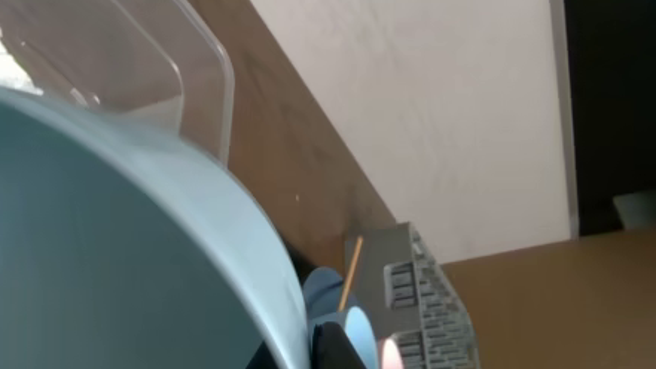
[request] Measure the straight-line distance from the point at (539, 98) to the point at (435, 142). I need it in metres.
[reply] I'd say 0.17 metres.
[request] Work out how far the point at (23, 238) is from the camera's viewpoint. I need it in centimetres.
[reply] Roughly 10 centimetres.
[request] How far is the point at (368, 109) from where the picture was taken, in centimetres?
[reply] 76 centimetres, roughly.
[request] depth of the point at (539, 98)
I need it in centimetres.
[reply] About 78 centimetres from the camera.
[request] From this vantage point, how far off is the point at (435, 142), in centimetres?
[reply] The depth is 84 centimetres.
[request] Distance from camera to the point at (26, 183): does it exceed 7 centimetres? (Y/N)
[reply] Y.
